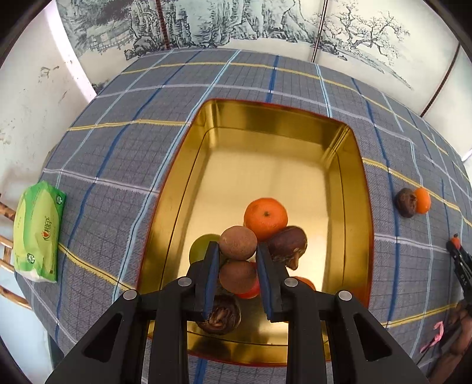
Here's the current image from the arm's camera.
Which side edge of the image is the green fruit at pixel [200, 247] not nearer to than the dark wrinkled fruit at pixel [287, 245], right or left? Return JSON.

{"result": "right"}

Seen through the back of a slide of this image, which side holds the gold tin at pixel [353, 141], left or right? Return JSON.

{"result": "left"}

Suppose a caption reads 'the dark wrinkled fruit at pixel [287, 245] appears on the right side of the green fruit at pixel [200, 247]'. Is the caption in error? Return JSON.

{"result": "no"}

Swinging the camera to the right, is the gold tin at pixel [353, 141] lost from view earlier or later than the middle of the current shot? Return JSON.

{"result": "later"}

